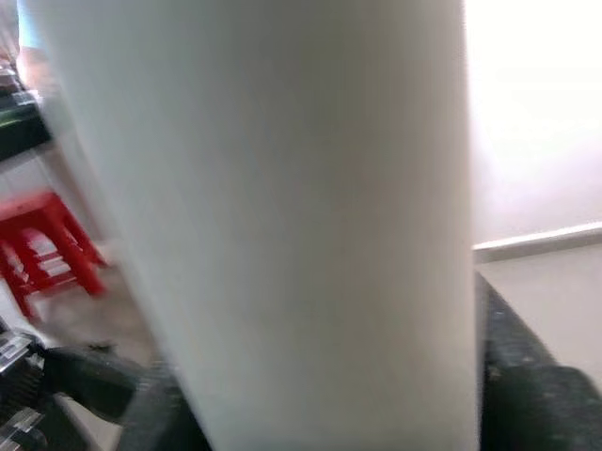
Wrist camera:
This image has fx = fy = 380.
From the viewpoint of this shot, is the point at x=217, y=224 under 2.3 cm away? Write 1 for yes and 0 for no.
0
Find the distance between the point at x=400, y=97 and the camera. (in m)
approx. 0.046 m
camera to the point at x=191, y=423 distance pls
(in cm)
approx. 6.7 cm
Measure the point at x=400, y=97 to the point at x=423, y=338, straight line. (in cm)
approx. 3.7 cm
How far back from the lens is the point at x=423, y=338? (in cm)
approx. 6.0 cm
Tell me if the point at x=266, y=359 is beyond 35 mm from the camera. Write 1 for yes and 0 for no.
1
